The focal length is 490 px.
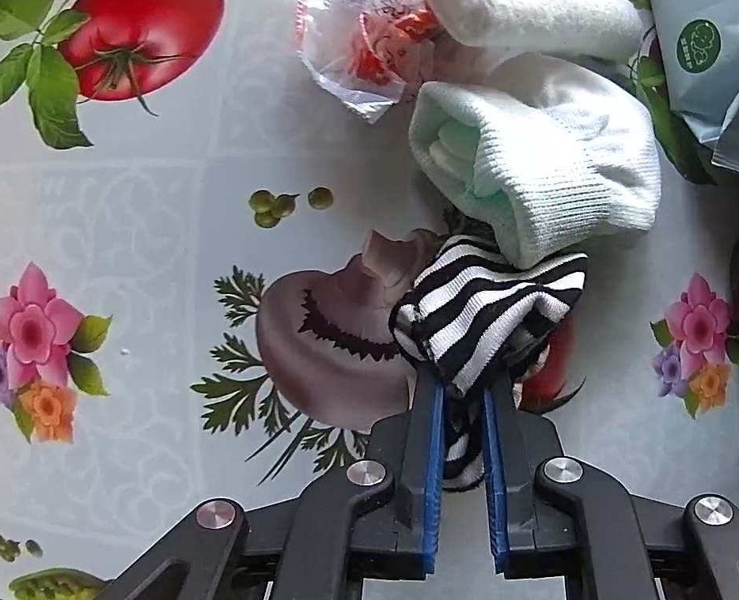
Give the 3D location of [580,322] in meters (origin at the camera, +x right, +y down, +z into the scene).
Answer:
(0.072, 0.009, 0.156)

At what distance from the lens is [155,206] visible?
0.143 metres

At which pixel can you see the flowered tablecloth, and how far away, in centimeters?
(144, 229), 14.2 centimeters

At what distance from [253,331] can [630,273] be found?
0.132m

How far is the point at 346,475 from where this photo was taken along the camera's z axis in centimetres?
8.4

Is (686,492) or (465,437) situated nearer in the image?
(465,437)

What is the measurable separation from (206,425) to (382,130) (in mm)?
109

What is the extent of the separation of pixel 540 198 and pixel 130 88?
13.8cm

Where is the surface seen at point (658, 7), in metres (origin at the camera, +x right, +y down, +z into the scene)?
(0.123, -0.129, 0.157)

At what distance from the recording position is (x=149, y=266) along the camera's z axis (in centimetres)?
14.2

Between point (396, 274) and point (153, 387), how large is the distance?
84mm

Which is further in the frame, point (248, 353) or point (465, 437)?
point (248, 353)

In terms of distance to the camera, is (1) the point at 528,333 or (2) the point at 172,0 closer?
(1) the point at 528,333

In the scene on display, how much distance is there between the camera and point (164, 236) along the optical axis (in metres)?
0.142

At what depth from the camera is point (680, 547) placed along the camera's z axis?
0.060m

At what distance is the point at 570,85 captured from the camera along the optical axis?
0.438 feet

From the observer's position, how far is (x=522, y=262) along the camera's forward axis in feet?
0.389

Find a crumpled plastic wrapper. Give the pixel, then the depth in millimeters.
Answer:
(354, 32), 134 millimeters

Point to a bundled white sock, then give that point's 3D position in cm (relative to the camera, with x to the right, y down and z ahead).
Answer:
(540, 166), at (4.4, -3.4, 11.7)

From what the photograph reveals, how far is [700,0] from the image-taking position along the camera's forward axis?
13.4cm
